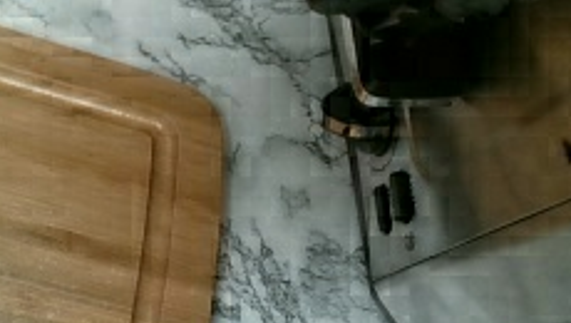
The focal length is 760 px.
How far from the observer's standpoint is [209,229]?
26.7cm

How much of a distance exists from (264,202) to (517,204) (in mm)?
128

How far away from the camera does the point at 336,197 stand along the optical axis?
0.30 m

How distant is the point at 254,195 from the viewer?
0.964 feet

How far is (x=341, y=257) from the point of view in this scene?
29.5cm

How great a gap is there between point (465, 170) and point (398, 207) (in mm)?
40

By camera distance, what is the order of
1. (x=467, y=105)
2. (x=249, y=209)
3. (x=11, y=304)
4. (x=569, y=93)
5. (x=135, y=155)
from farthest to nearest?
(x=249, y=209) → (x=135, y=155) → (x=11, y=304) → (x=467, y=105) → (x=569, y=93)

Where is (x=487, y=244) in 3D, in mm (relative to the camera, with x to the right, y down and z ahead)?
(51, 21, 197)

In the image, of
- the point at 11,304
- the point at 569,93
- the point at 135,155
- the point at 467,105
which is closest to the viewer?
the point at 569,93

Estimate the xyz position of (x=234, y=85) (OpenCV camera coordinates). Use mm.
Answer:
(-20, -30, 306)

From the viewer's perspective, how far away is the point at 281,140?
0.996 feet

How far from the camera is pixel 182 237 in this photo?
0.26 meters

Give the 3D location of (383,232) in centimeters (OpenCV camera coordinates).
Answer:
(3.2, 2.3, 25.3)

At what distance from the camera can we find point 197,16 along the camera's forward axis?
0.31 m

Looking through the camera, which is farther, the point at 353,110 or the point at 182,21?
the point at 182,21

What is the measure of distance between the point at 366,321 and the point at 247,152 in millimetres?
79

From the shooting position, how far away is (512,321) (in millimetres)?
204

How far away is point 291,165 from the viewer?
0.30 m

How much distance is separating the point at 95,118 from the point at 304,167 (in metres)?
0.08

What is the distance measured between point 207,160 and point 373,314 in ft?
0.28

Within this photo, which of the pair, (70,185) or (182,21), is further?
(182,21)

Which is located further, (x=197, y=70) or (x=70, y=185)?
(x=197, y=70)
